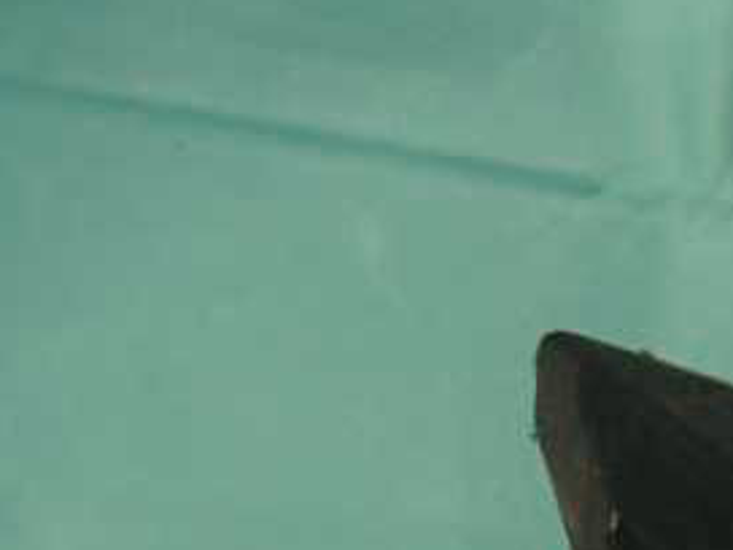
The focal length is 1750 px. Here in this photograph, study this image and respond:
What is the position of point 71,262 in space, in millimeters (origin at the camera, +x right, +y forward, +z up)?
(-65, 386, 3)

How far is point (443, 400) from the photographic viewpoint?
39.2cm

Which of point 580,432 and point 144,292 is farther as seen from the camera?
point 144,292

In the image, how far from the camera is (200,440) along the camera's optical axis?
394mm

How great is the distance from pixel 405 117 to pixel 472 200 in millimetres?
23

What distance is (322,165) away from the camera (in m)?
0.381

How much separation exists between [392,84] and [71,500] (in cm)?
11.9

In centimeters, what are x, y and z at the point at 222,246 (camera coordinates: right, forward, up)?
(-3.2, 38.5, 0.6)

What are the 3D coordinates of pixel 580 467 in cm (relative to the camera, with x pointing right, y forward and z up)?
(1.8, 15.3, -1.7)

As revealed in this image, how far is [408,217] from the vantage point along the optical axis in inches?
15.10

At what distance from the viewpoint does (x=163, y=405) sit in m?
0.392

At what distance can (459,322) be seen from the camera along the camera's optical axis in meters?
0.388

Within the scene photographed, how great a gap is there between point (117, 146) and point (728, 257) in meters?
0.134

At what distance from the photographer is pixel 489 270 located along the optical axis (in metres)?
0.386

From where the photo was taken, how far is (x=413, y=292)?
387 mm

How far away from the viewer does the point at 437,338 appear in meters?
0.389

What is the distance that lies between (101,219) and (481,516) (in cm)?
10.8

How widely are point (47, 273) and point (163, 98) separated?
4.7cm

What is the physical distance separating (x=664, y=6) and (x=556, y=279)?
0.062m

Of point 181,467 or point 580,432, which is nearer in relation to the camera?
point 580,432
